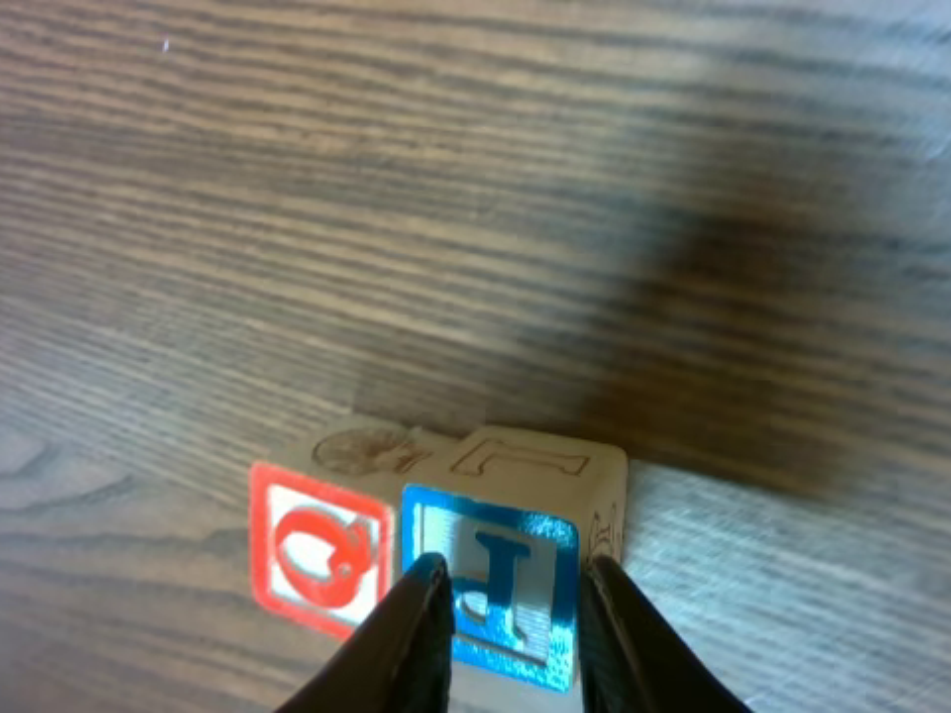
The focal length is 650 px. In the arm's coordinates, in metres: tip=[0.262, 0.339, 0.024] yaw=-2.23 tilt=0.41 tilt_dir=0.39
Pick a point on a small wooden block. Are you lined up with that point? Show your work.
Small wooden block: pixel (325, 486)
Going straight down, the gripper lands at: (510, 589)
Error right in the image ≈ -0.034 m
Error up in the image ≈ 0.009 m
Image right, in the arm's axes = (cos(yaw), sin(yaw)) = (cos(-2.23), sin(-2.23)) = (-0.612, -0.790)
Image up, in the arm's axes = (-sin(yaw), cos(yaw)) = (0.790, -0.612)
Move = error right × image right + error up × image up = -0.034 × (-0.612, -0.790) + 0.009 × (0.790, -0.612) = (0.028, 0.021) m
New position = tip + move = (0.262, 0.339) + (0.028, 0.021) = (0.290, 0.360) m
Length of the move = √(0.028² + 0.021²) = 0.035 m
Lined up (within 0.02 m)? 0.035 ≥ 0.02, so no
